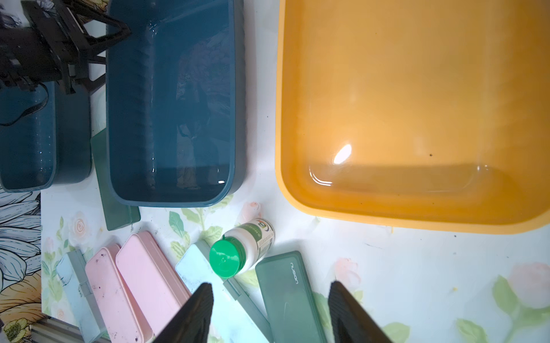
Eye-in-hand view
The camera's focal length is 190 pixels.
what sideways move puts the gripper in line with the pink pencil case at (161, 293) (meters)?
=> left: 0.197
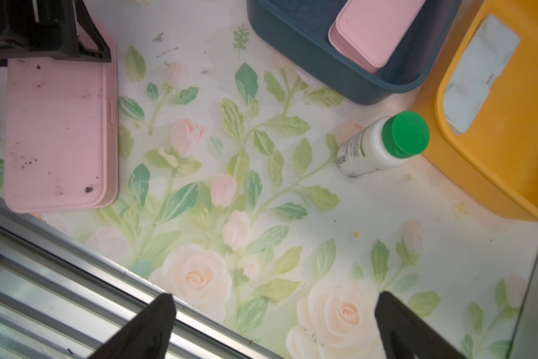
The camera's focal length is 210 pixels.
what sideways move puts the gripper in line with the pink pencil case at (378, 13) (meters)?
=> right: 0.139
